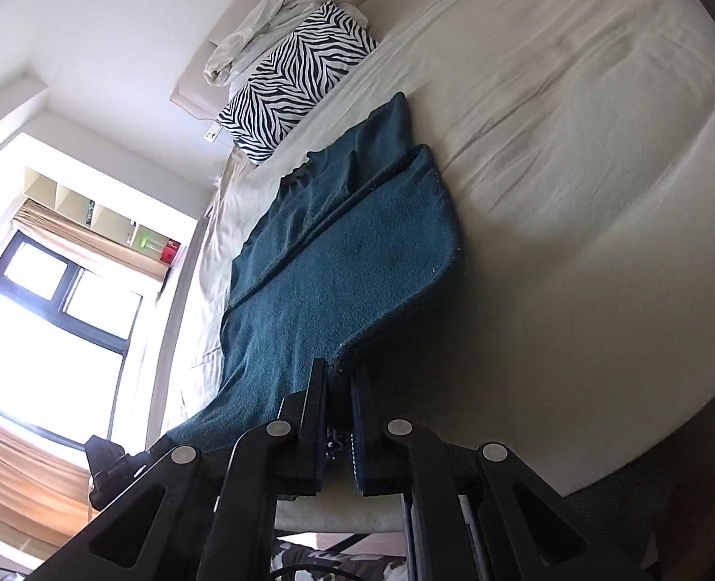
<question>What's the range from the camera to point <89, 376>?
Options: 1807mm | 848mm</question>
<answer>1807mm</answer>
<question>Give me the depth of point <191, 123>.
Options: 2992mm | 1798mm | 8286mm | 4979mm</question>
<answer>1798mm</answer>
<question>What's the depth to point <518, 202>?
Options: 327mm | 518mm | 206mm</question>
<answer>206mm</answer>
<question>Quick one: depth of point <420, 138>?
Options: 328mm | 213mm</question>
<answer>328mm</answer>
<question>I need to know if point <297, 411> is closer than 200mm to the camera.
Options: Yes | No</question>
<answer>Yes</answer>
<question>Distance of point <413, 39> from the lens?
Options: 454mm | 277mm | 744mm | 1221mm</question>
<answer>454mm</answer>
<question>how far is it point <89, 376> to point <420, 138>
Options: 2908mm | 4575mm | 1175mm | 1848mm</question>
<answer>2908mm</answer>
